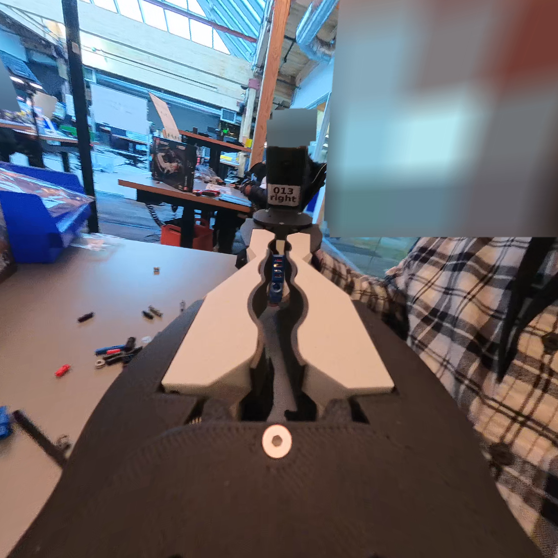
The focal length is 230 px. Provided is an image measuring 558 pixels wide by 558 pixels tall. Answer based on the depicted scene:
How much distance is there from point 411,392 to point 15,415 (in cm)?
25.5

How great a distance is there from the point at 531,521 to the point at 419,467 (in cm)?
17.0

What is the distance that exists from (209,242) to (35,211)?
1790 mm

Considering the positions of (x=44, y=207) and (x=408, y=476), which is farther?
(x=44, y=207)

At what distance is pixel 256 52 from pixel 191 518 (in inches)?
265.61

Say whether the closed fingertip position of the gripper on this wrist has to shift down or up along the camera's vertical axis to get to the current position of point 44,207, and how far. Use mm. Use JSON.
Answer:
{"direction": "up", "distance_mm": 78}

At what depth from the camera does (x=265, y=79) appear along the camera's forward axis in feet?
10.447

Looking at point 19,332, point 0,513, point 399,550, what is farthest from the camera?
point 19,332

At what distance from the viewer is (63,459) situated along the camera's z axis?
0.497 feet

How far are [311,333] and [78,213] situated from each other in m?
0.514

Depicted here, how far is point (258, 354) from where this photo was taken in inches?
2.87

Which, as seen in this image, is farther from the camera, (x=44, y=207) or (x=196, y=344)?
(x=44, y=207)

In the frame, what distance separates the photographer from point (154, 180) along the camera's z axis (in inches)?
61.20

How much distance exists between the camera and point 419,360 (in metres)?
0.070

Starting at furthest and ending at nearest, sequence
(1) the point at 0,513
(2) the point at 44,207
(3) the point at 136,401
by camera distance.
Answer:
(2) the point at 44,207
(1) the point at 0,513
(3) the point at 136,401

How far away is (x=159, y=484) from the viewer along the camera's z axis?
4.3 cm

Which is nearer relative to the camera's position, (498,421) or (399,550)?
(399,550)

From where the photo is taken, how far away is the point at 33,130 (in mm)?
2089

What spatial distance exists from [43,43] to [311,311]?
7.497 metres

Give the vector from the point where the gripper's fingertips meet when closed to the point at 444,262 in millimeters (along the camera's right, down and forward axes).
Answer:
(191, -4, 119)

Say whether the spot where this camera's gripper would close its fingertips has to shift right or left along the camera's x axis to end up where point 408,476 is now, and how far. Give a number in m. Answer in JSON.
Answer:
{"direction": "right", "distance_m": 0.024}

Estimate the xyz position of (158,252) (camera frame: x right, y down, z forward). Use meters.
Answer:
(-0.240, -0.052, 0.465)

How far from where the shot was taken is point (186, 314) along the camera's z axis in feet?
0.287

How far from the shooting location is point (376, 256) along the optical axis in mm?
3600

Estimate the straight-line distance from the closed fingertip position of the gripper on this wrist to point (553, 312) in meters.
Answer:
0.189

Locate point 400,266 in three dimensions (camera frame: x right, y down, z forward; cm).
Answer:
(19.3, -2.1, 37.4)

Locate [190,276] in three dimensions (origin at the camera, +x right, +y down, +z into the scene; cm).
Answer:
(-15.5, -0.5, 40.8)
